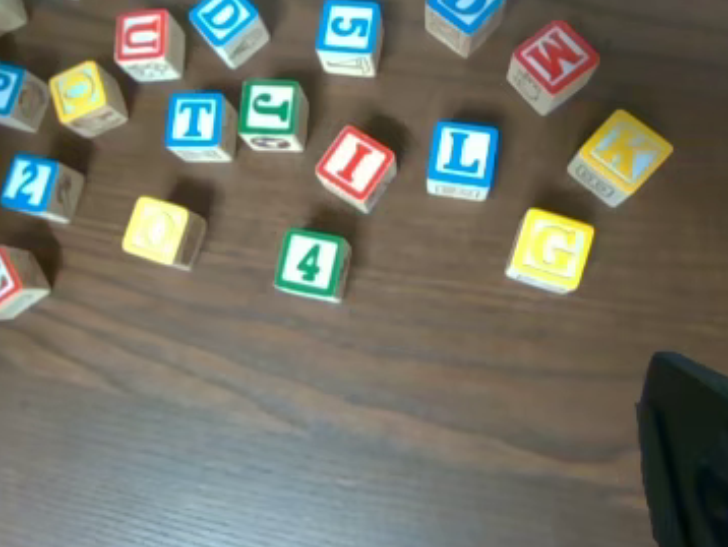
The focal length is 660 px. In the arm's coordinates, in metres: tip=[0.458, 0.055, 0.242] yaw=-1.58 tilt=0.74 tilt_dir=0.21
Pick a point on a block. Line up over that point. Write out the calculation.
Block: at (623, 153)
Where the gripper would land: (385, 401)
Gap right in the picture ~ 0.114 m
Gap up in the picture ~ 0.110 m
Picture right, in the arm's axes = (cos(yaw), sin(yaw)) = (cos(-1.58), sin(-1.58)) = (-0.009, -1.000)
Picture up, in the arm's axes = (-sin(yaw), cos(yaw)) = (1.000, -0.009)
Move = gap right * picture right + gap up * picture up = 0.114 * (-0.009, -1.000) + 0.110 * (1.000, -0.009) = (0.109, -0.115) m
New position = tip + move = (0.458, 0.055) + (0.109, -0.115) = (0.567, -0.060) m
Distance to move = sqrt(0.109**2 + (-0.115)**2) = 0.158 m
Lined up before moving (within 0.02 m)? 0.158 >= 0.02, so no
